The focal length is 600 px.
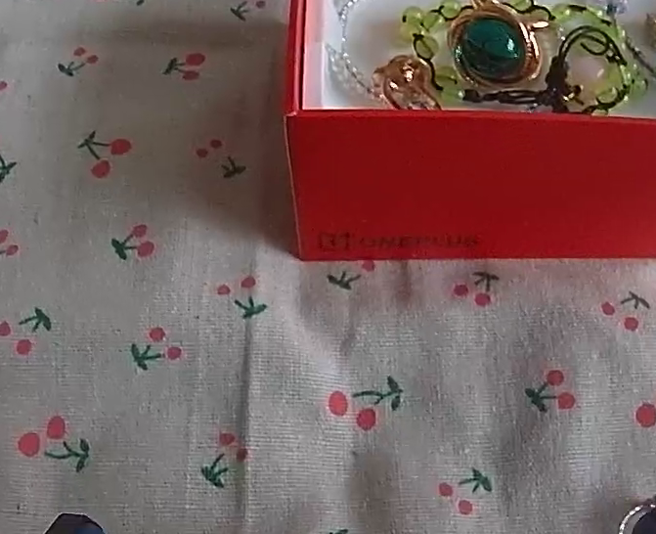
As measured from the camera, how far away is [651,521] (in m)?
0.099

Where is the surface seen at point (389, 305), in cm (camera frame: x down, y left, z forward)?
(1.0, -1.6, 18.6)

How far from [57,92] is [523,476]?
0.576 ft

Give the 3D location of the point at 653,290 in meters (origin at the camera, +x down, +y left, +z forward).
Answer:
(0.006, -0.090, 0.185)

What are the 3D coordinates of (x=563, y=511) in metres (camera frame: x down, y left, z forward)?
(0.059, -0.057, 0.160)

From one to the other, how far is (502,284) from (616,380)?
0.130ft

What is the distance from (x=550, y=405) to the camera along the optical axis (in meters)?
0.173

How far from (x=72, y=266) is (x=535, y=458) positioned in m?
0.129

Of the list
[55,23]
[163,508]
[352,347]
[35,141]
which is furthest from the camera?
[55,23]

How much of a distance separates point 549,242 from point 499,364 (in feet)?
0.116

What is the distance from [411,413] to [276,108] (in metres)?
0.100

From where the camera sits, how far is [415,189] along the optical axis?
0.167m

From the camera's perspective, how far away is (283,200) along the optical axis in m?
0.200

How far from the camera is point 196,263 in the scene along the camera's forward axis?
0.608 ft

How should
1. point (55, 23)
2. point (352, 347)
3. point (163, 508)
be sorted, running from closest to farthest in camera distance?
1. point (163, 508)
2. point (352, 347)
3. point (55, 23)

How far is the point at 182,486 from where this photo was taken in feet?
0.532

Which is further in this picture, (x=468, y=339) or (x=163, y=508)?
(x=468, y=339)

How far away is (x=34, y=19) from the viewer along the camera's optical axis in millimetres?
228

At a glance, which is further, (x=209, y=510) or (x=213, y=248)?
(x=213, y=248)

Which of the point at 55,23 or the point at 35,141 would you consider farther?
the point at 55,23

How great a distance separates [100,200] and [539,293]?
0.122 metres

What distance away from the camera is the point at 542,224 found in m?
0.178

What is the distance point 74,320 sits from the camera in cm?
17.8
